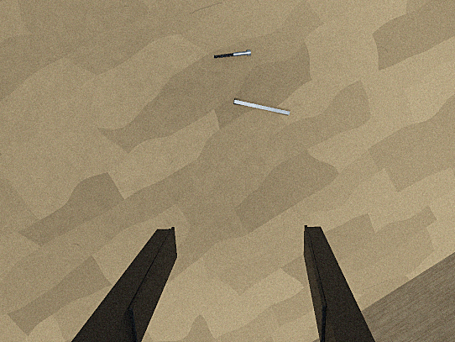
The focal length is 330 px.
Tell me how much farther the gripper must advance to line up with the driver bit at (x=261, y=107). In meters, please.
Looks like 0.147 m.
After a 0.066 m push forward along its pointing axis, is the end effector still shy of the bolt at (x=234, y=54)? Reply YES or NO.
YES.
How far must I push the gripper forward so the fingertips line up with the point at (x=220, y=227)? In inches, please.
Close to 5.7 in.
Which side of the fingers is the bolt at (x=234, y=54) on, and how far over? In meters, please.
Maybe 0.013 m left.
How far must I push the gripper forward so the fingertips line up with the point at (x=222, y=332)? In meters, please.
Estimated 0.143 m.
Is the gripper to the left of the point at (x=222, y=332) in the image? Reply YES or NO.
NO.
